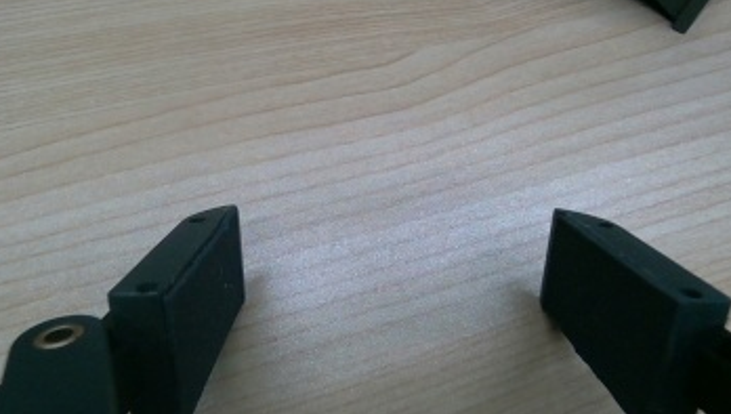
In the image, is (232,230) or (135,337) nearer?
(135,337)

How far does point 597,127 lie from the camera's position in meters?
0.135

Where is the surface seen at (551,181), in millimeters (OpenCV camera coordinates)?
(50, -7, 125)

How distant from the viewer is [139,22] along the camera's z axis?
0.491ft

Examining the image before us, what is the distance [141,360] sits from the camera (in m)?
0.062

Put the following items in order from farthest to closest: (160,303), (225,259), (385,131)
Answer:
(385,131), (225,259), (160,303)

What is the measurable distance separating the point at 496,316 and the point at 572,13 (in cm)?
11.4

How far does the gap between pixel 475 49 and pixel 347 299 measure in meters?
0.093

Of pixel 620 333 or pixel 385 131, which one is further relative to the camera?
pixel 385 131

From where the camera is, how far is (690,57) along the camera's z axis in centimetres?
15.0

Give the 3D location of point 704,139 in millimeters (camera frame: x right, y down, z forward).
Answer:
(98, -19, 134)

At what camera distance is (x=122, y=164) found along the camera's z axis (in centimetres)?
12.2

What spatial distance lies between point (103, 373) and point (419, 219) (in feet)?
0.266

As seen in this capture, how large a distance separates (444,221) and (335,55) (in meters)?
0.066

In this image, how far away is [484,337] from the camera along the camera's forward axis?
10.4 centimetres

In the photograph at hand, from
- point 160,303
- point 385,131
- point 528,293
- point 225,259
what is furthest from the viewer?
point 385,131

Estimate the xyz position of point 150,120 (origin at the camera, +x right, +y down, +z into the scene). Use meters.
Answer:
(-0.063, -0.025, 0.130)

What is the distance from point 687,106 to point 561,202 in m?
0.057

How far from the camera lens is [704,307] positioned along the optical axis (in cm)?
6.2

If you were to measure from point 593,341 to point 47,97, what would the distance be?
6.13 inches

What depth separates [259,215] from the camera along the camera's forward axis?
0.117 m

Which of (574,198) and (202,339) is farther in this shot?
(574,198)

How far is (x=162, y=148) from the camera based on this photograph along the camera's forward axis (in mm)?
125
